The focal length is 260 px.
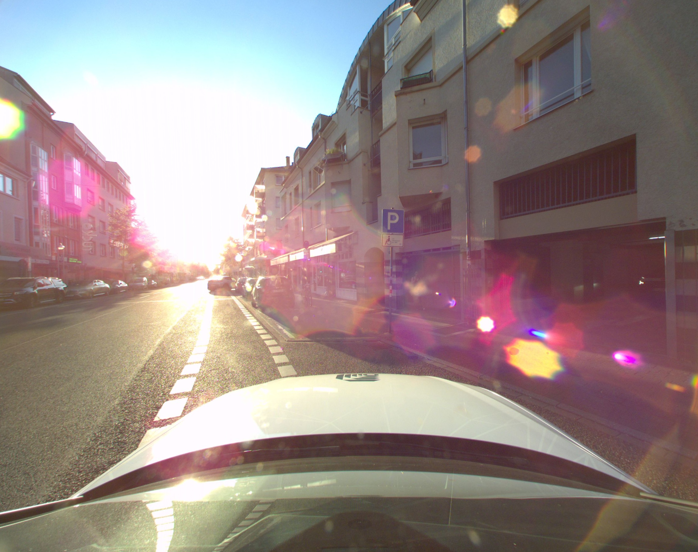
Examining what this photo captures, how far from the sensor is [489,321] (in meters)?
7.23

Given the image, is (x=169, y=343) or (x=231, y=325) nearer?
(x=169, y=343)

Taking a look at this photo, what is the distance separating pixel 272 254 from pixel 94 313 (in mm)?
25937

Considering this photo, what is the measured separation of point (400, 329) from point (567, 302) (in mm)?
6910

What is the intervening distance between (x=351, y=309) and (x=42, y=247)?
29.0 metres

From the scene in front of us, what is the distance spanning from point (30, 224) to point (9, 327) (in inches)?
811

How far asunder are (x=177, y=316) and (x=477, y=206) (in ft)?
37.7

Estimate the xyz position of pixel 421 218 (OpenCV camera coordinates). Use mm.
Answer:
(2897, -2350, 11232)

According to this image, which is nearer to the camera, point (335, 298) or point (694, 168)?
point (694, 168)

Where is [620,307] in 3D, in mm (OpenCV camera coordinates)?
(9313, 1154, 9111)

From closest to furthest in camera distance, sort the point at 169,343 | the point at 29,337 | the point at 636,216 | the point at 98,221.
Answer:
the point at 636,216, the point at 169,343, the point at 29,337, the point at 98,221

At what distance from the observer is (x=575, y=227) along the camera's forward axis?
5.47 m

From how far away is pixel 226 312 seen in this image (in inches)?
454

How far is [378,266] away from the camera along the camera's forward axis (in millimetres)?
13553

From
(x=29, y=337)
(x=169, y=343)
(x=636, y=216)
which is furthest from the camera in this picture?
(x=29, y=337)

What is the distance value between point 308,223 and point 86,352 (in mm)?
15975

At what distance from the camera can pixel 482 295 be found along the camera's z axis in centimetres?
719

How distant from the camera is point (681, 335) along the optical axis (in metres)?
4.14

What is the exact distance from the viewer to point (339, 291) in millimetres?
16121

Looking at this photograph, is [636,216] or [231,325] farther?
[231,325]

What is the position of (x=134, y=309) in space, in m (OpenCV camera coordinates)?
(-10.58, 1.66, 12.61)

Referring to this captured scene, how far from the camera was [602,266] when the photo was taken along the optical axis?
10637mm

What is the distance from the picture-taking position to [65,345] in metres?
5.98
